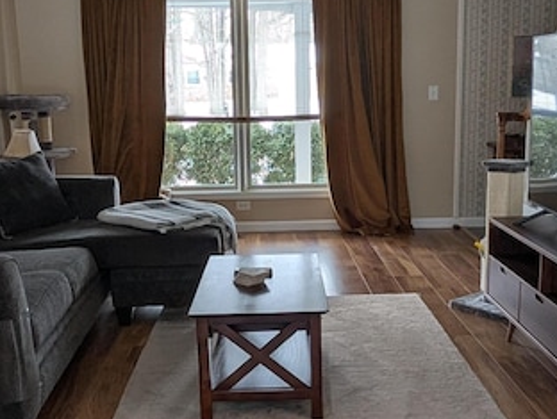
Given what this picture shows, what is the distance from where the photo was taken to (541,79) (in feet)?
11.8

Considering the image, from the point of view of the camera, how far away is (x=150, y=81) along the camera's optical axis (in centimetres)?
609

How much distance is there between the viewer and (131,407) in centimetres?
302

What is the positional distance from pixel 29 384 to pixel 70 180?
2.28 metres

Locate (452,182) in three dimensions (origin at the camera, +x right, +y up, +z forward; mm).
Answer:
(1477, 225, 6470)

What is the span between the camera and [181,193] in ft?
21.1

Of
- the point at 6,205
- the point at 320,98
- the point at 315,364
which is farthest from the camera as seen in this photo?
the point at 320,98

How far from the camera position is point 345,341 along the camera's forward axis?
3.69 meters

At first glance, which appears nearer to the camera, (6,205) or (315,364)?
(315,364)

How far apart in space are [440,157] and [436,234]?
0.66 metres

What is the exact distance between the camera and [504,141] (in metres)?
5.56

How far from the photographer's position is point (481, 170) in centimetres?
643

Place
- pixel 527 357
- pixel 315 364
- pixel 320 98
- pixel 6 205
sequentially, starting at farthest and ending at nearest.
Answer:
pixel 320 98, pixel 6 205, pixel 527 357, pixel 315 364

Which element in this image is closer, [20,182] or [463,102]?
[20,182]

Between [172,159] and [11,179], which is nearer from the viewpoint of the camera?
[11,179]

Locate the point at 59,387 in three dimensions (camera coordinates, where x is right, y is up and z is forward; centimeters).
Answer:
(-93, -76, 325)

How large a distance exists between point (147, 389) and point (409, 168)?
3.78 metres

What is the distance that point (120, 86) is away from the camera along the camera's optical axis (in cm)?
608

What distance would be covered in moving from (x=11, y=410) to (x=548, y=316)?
207cm

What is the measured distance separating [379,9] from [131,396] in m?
3.99

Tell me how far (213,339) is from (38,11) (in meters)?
3.71

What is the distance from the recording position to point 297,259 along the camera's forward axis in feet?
11.8

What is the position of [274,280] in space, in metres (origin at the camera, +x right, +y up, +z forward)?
(-0.02, -0.30, 3.23)
